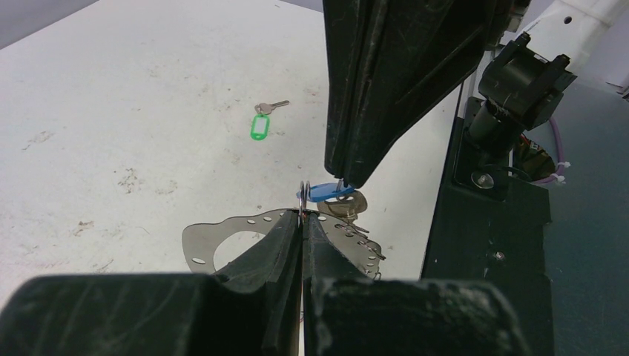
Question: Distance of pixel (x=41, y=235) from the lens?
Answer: 33 centimetres.

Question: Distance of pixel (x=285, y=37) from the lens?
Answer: 60 centimetres.

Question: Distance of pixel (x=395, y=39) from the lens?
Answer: 10 centimetres.

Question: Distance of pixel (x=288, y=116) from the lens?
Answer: 47 centimetres.

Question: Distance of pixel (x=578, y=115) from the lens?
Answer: 54 centimetres.

